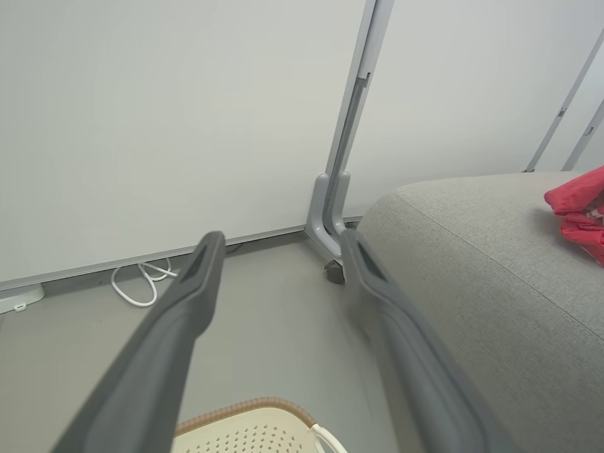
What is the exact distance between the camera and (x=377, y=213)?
597 mm

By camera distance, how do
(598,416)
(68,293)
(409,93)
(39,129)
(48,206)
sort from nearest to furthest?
1. (598,416)
2. (39,129)
3. (48,206)
4. (68,293)
5. (409,93)

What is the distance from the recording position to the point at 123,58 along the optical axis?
46.9 centimetres

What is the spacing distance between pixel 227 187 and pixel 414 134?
23.38 inches

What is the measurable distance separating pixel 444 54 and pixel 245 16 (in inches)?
22.26

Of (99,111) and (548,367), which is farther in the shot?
(99,111)

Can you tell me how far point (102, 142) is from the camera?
20.45 inches

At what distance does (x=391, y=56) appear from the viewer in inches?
28.93

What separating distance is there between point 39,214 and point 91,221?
3.32 inches

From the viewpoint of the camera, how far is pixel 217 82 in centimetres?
56.6

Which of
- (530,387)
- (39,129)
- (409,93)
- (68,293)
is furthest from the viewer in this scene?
(409,93)

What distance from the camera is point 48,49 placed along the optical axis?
0.414 meters

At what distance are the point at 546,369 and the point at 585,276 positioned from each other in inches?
5.15

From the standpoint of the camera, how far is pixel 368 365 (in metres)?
0.646

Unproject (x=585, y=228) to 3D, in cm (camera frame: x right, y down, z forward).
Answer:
(38.4, 0.3, 41.4)

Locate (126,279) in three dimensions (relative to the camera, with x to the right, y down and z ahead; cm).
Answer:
(-41.5, 12.5, 71.7)

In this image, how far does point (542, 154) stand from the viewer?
139.4cm

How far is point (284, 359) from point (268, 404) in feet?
0.780

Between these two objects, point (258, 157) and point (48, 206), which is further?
point (258, 157)

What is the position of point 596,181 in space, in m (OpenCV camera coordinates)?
(0.391, -0.060, 0.402)

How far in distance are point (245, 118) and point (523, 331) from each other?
0.584 metres

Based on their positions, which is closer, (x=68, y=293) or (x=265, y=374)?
(x=265, y=374)

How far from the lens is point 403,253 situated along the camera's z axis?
526mm
